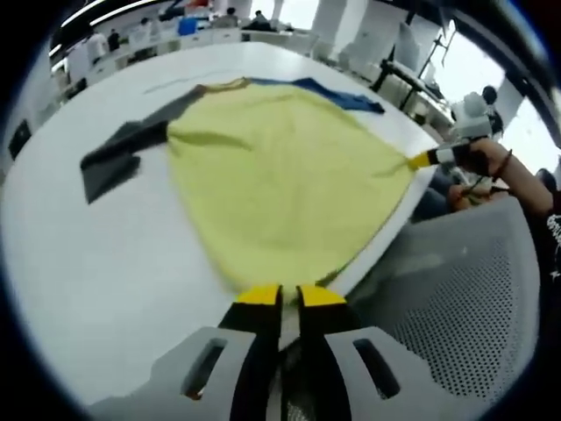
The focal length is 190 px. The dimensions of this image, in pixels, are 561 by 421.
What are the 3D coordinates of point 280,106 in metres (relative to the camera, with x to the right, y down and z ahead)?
(-0.011, -0.181, 0.304)

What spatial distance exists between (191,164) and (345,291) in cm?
21.8

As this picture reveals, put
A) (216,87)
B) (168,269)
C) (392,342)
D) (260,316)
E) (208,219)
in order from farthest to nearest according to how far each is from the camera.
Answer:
(216,87), (208,219), (168,269), (260,316), (392,342)

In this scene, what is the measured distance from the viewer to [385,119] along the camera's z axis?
0.411m

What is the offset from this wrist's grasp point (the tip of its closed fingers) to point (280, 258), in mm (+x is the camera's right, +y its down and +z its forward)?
(-4, -4, 38)

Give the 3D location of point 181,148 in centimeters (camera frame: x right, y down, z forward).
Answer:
(-13.8, -7.5, 20.6)

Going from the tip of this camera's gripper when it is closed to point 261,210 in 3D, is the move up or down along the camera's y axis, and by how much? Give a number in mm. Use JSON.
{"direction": "up", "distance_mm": 46}

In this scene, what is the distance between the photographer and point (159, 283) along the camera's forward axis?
0.125 metres

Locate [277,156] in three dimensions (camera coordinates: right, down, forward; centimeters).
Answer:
(-1.2, -6.3, 23.2)

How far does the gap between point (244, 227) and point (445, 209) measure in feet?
3.046

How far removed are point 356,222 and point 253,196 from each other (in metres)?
0.117

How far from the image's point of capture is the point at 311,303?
89 mm

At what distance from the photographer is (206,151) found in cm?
21.2

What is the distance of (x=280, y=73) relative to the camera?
0.450 m

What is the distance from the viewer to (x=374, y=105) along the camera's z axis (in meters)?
0.420

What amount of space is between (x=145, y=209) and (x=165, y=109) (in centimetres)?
21.7

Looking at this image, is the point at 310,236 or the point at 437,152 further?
the point at 437,152

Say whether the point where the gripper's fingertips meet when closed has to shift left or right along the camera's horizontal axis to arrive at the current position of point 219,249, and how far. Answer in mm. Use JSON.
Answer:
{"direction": "left", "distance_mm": 58}

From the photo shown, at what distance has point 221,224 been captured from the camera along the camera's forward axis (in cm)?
16.9

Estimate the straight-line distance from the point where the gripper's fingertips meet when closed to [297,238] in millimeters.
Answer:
57

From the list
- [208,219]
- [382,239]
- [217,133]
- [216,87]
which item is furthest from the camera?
[216,87]

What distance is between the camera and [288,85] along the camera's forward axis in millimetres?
357

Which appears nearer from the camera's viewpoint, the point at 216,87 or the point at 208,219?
the point at 208,219

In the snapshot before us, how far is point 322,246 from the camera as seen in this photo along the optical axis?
6.98 inches

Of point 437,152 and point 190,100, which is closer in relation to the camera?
point 437,152

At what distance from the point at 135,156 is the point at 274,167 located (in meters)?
0.194

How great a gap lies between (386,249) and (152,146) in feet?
1.110
